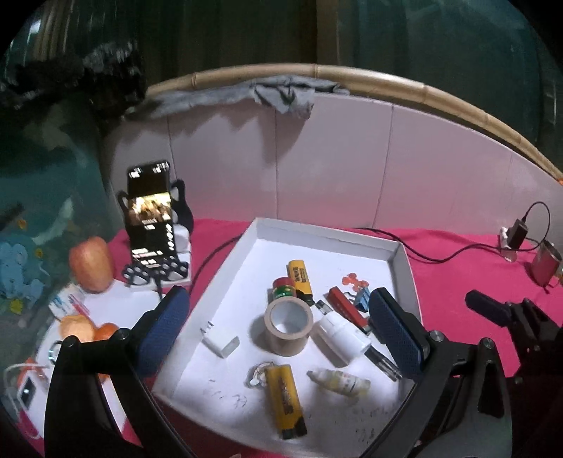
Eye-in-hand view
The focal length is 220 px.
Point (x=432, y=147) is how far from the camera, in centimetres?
I'd say 30.7 centimetres.

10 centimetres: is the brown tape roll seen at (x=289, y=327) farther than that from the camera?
yes

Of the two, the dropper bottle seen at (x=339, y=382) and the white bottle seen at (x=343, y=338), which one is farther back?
The white bottle is farther.

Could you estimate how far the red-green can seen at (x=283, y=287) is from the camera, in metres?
That's 0.256 metres.

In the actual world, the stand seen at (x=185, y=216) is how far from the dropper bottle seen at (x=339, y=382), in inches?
Close to 12.3 inches.

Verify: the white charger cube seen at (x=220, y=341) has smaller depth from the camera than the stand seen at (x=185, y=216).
yes

